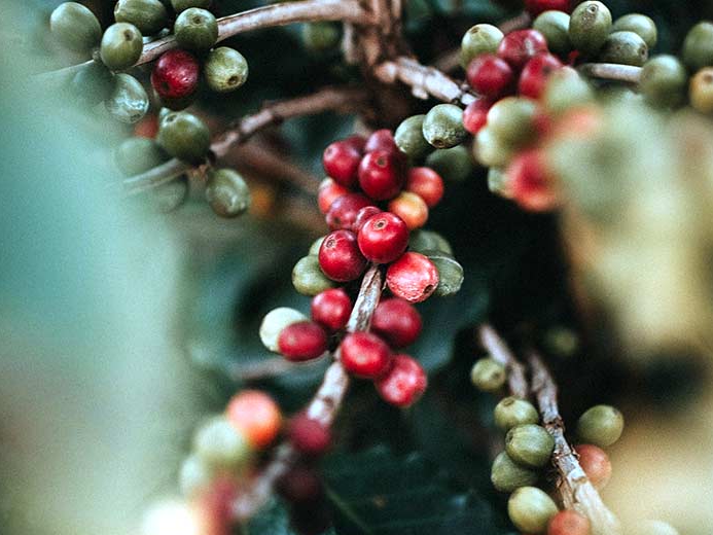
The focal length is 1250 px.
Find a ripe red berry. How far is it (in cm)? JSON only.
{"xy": [413, 277], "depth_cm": 34.3}
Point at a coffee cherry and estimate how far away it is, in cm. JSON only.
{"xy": [255, 417], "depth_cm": 28.6}
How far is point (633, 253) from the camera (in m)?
0.293
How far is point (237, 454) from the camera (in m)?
0.281
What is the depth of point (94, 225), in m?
0.267
